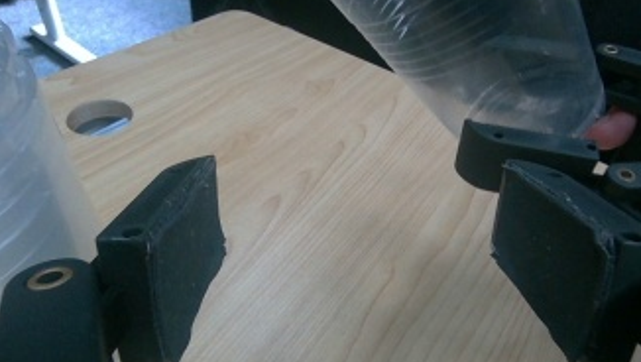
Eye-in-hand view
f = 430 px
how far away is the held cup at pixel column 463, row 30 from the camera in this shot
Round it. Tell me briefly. In camera coordinates, the held cup at pixel column 463, row 30 has a depth of 12cm.
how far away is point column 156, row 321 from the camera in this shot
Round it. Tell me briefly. In camera coordinates, point column 156, row 321 has a depth of 7cm.
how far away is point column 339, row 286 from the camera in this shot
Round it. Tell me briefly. In camera coordinates, point column 339, row 286 has a depth of 25cm.
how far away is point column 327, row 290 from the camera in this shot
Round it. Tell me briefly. In camera coordinates, point column 327, row 290 has a depth of 25cm.
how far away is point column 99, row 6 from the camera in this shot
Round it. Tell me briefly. In camera coordinates, point column 99, row 6 has a depth of 184cm.
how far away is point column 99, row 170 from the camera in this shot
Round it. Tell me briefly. In camera coordinates, point column 99, row 170 has a depth of 30cm.
